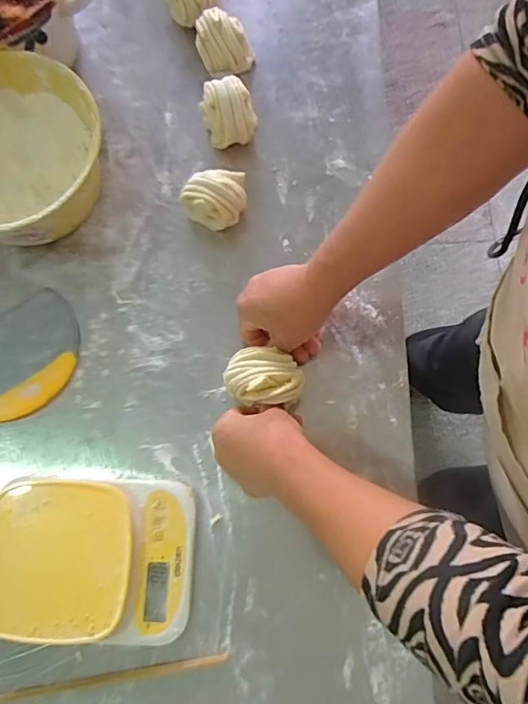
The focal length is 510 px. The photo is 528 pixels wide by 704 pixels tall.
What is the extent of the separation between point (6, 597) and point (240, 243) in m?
0.421

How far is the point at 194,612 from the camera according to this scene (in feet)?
1.608

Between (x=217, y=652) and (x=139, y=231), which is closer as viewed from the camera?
(x=217, y=652)

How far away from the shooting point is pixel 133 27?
0.660 metres

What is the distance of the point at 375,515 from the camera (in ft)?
1.078

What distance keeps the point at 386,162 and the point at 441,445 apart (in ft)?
3.390

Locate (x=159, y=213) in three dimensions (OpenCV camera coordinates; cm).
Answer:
(-12.1, -15.9, 59.9)

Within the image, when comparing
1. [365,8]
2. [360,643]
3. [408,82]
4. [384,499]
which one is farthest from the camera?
[408,82]

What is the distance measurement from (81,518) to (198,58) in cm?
54.4

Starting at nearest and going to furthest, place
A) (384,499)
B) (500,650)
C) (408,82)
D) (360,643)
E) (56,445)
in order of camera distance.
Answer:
(500,650)
(384,499)
(360,643)
(56,445)
(408,82)

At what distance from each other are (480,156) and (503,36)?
2.71 inches

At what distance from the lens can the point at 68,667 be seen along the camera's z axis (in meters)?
0.482

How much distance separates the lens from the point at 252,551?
1.642ft

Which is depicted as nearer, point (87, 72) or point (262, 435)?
point (262, 435)

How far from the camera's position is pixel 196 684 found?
476mm

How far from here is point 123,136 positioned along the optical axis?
2.052 feet

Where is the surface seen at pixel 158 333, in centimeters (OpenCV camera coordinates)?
(-11.5, -2.0, 56.0)

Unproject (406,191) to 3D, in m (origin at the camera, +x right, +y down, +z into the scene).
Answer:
(0.105, -0.118, 0.381)

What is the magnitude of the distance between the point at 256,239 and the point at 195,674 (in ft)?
1.466

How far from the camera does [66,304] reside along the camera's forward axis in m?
0.573

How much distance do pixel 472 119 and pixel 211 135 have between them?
1.150 feet

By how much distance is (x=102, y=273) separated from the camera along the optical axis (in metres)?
0.580

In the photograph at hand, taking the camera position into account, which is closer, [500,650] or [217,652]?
[500,650]
